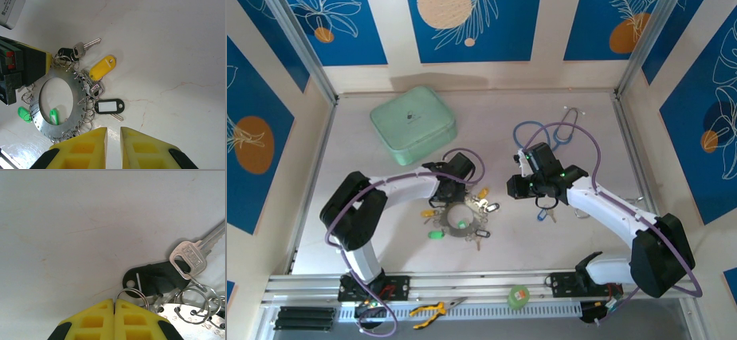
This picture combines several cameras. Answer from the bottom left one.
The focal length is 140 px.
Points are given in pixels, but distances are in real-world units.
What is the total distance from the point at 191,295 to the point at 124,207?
0.079 metres

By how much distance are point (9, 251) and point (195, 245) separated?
5.26 inches

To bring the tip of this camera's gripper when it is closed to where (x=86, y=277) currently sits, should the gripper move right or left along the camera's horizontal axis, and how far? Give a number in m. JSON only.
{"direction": "left", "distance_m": 0.020}

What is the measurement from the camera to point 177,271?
0.317 ft

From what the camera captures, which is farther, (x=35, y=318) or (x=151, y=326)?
(x=35, y=318)

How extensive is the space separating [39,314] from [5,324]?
2.9cm

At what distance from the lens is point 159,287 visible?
0.098 meters

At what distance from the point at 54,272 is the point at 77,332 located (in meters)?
0.056

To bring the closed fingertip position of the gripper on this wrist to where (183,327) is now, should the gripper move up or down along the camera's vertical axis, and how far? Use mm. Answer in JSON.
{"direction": "down", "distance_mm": 19}

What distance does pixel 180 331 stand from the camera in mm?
102

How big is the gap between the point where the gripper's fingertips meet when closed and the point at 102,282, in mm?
19

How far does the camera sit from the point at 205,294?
9.9cm

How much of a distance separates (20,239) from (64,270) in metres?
0.039

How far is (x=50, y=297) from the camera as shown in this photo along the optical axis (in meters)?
0.104

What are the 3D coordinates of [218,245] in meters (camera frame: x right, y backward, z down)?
(0.074, -0.095, -0.007)

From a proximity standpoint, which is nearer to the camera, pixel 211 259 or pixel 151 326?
pixel 151 326

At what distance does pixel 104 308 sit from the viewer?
0.264ft

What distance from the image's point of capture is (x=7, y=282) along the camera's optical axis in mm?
104

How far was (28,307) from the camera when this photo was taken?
10.6 cm

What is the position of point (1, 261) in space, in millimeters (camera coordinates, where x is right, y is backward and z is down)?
(-83, -102, 5)

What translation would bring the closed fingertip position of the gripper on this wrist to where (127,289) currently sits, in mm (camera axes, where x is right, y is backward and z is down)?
(9, -6, -10)

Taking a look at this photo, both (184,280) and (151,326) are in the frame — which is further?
(184,280)

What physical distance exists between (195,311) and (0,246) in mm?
150

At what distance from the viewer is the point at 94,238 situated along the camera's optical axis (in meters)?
0.098

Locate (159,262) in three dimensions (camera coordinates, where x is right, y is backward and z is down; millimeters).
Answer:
(33, -98, 5)
